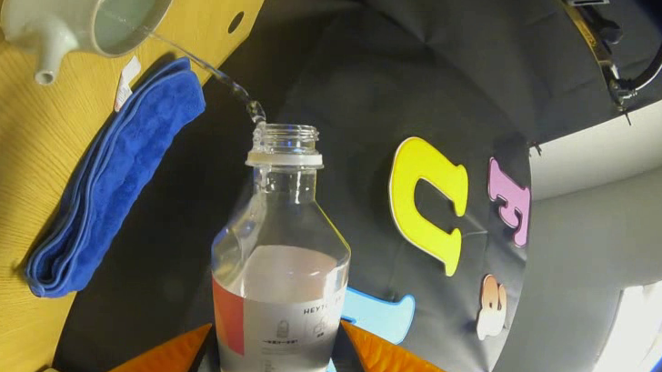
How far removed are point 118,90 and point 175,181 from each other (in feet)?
0.796

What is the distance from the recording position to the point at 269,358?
86 millimetres

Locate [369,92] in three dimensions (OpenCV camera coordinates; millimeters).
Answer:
(100, -252, 667)

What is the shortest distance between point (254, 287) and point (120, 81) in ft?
0.773

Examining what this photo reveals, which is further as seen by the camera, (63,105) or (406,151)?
(406,151)

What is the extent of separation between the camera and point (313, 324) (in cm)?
8.9

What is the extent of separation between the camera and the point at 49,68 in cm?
5.1

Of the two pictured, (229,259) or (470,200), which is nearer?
(229,259)

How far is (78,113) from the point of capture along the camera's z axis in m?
0.152

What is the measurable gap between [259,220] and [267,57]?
1.987 ft

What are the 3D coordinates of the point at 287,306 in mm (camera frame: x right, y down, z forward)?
(-12, 42, 83)

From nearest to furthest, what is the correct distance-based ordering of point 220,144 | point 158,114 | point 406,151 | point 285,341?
1. point 285,341
2. point 158,114
3. point 220,144
4. point 406,151

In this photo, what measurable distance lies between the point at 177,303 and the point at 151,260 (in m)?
0.083

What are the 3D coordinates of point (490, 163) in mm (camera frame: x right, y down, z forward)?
(518, -86, 841)

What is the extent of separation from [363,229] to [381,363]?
50.3 centimetres

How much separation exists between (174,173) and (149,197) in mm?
61

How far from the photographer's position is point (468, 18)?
752mm

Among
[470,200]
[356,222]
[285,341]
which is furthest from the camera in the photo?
[470,200]

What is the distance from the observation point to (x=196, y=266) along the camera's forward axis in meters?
0.386

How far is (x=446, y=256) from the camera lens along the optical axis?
688 millimetres

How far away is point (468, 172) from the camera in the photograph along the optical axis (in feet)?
2.574

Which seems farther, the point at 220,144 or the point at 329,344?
the point at 220,144

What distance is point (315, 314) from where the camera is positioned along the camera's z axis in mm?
89
